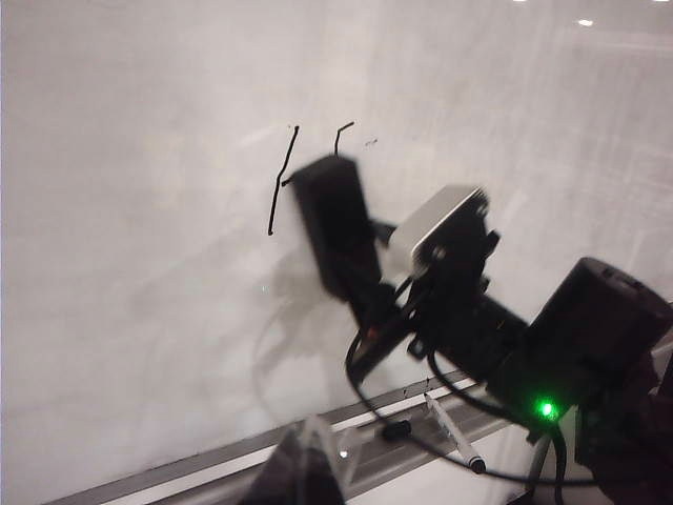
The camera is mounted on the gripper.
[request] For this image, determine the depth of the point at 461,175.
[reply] The point at 461,175 is at a depth of 19.2 inches.
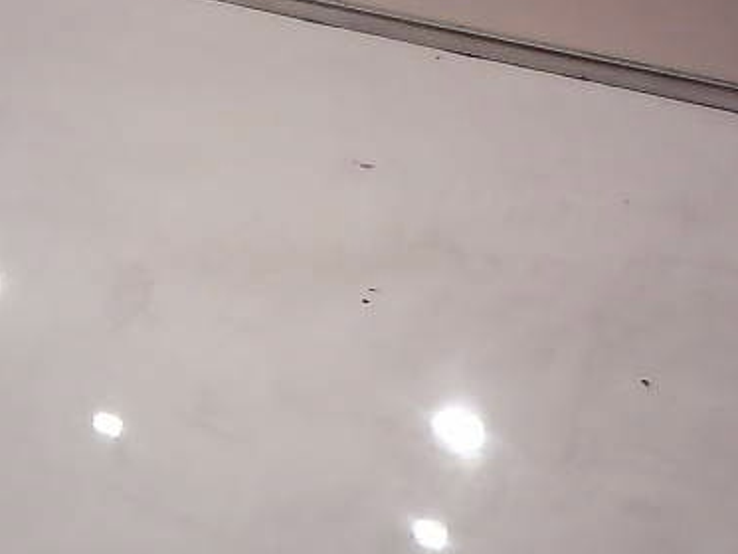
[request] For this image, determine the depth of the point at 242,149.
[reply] The point at 242,149 is at a depth of 18.9 inches.
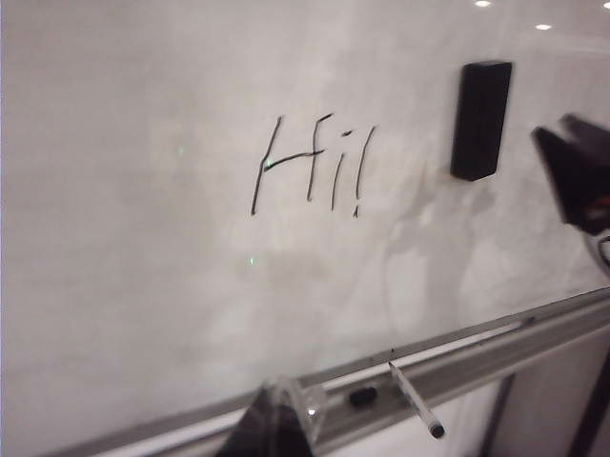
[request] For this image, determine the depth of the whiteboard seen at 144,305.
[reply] The whiteboard seen at 144,305 is at a depth of 14.3 inches.
